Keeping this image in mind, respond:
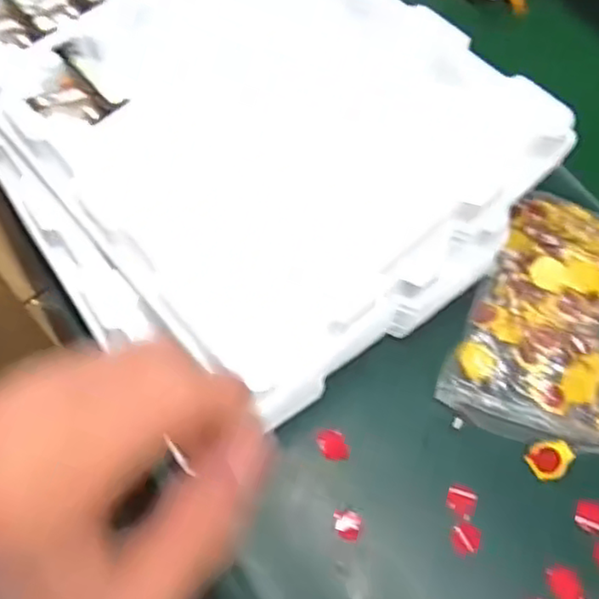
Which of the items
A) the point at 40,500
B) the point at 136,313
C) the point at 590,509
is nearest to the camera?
the point at 40,500

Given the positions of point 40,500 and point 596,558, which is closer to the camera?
point 40,500

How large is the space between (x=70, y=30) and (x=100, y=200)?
0.423 feet

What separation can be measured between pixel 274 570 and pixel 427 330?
17.7 centimetres

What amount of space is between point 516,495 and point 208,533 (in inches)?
10.91

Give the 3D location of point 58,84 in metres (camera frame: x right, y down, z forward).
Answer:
(-0.149, -0.133, 0.377)

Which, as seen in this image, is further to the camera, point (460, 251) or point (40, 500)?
point (460, 251)

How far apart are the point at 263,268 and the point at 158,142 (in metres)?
0.10

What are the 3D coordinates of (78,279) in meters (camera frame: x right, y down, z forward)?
(-0.134, -0.013, 0.378)

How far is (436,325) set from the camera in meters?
0.43

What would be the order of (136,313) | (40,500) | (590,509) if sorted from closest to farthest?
(40,500) → (136,313) → (590,509)

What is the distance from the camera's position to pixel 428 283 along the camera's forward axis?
0.38 meters

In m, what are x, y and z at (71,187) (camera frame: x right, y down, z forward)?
(-0.129, -0.064, 0.350)

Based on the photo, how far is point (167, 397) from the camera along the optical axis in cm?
17.2

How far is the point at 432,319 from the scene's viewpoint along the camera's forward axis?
0.43 meters

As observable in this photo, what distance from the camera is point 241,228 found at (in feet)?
1.15

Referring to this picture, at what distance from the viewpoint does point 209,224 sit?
349 mm

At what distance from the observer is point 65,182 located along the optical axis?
353mm

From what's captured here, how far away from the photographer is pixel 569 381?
0.42 m

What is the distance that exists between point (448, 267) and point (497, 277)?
2.30 inches

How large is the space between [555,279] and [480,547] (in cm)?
17.1

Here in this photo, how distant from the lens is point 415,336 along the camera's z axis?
17.08 inches

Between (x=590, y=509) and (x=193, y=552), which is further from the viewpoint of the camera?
(x=590, y=509)
